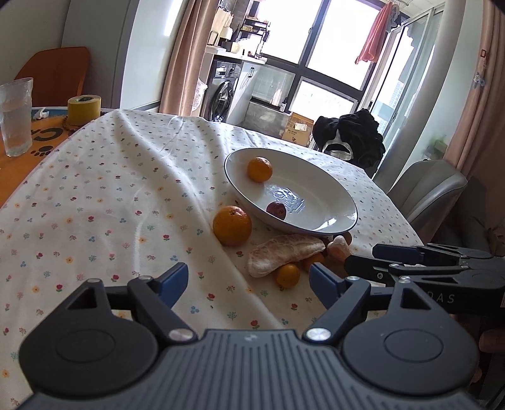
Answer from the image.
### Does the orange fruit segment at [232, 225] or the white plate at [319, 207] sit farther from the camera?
white plate

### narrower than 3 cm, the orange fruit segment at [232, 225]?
No

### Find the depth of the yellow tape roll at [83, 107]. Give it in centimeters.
36

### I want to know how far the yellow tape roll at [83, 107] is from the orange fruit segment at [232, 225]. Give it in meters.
0.42

